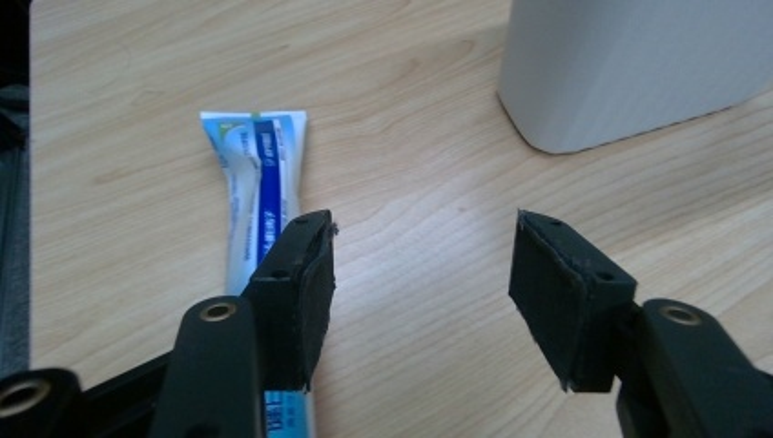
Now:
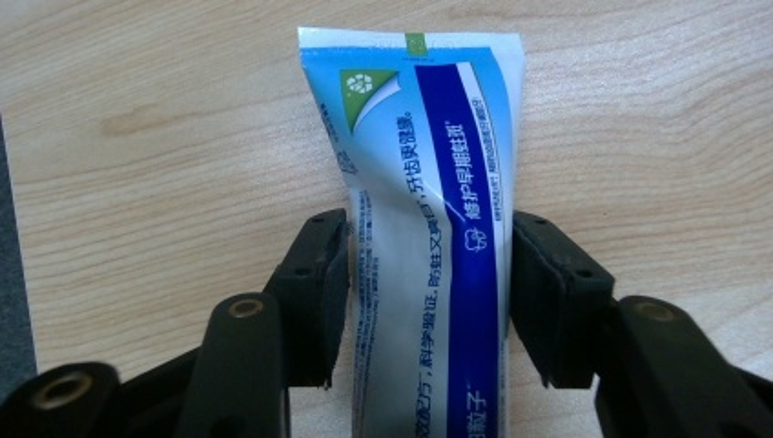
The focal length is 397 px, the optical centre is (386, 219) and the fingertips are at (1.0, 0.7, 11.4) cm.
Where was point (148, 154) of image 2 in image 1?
[119, 189]
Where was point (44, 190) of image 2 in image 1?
[53, 216]
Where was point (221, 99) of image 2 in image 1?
[163, 158]
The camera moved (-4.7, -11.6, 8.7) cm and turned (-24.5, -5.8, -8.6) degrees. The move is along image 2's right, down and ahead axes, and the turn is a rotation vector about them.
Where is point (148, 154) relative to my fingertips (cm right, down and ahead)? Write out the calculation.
Same point in image 1: (119, 189)
Lens distortion: small
Without the rotation = (119, 189) rotated by (24.5, 5.8, 8.6) degrees = (160, -34)
Shift in y = -34 - 154 = -188 px
Pixels from centre = -34 - 219 = -253 px
Depth = (focal length × move down - pixels from centre × move ahead) / shift = (397 × (-11.6) - (-253) × 8.7) / (-188) = (-4605.2 - (-2201.1)) / (-188) = -2404.1 / (-188) = 12.8 cm
Right of the camera = (x - centre x) × depth / focal length = (148 - 386) × 12.8 / 397 = -7.7 cm
Down from the camera = (y - centre y) × depth / focal length = (154 - 219) × 12.8 / 397 = -2.1 cm
Offset = (right, down, depth) - fingertips = (-7.7, -2.1, 12.8) - (1.0, 0.7, 11.4) = (-8.7, -2.8, 1.4) cm
Between the fingers? no
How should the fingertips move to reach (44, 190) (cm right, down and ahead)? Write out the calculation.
Same point in image 1: (53, 216)
Lens distortion: small
Without the rotation = (53, 216) rotated by (24.5, 5.8, 8.6) degrees = (98, -9)
Shift in y = -9 - 190 = -199 px
Pixels from centre = -9 - 219 = -228 px
Depth = (focal length × move down - pixels from centre × move ahead) / shift = (397 × (-11.6) - (-228) × 8.7) / (-199) = (-4605.2 - (-1983.6)) / (-199) = -2621.6 / (-199) = 13.2 cm
Right of the camera = (x - centre x) × depth / focal length = (44 - 386) × 13.2 / 397 = -11.4 cm
Down from the camera = (y - centre y) × depth / focal length = (190 - 219) × 13.2 / 397 = -1.0 cm
Offset = (right, down, depth) - fingertips = (-11.4, -1.0, 13.2) - (1.0, 0.7, 11.4) = (-12.4, -1.7, 1.8) cm
Between the fingers? no
